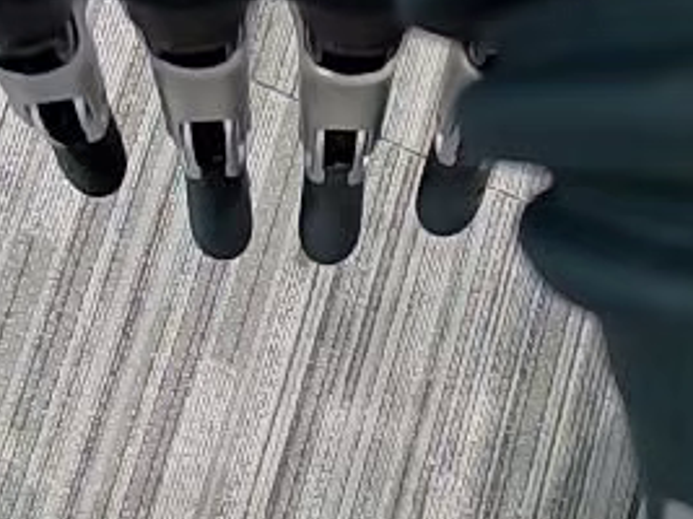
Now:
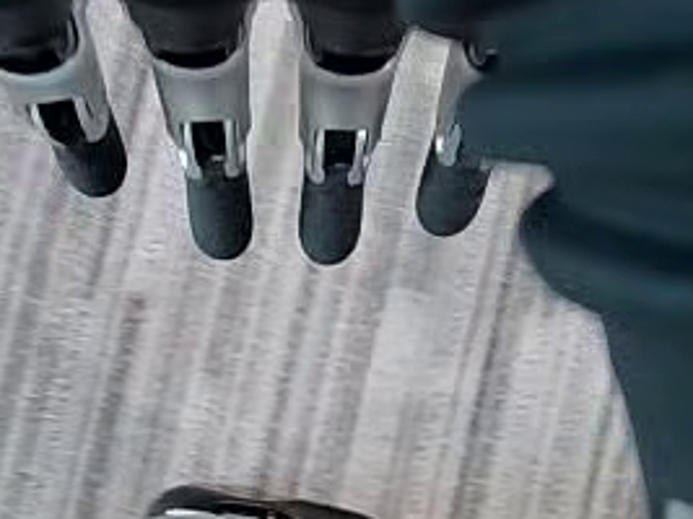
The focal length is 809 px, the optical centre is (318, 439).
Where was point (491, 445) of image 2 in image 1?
[291, 514]
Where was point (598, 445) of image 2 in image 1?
out of view
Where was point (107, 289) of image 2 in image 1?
out of view
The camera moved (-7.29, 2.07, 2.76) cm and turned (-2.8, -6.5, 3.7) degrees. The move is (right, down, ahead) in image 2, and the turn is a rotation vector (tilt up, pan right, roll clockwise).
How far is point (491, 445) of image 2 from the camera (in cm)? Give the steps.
In image 1: (291, 514)
Lens distortion: small
Without the rotation = (291, 514) rotated by (2.8, 6.5, -3.7) degrees = (386, 473)
Disparity in x = 386 - 491 = -105 px
Pixels from centre = 386 - 318 = 68 px
Depth = (focal length * move right - pixels from centre * move ahead) / disparity = (809 * (-7.29) - 68 * 2.76) / (-105) = (-5897.61 - 187.68) / (-105) = -6085.29 / (-105) = 58.0 cm
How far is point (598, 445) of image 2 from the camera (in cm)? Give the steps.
In image 1: out of view, so can't triangulate
Depth by eye: about 58.6 cm
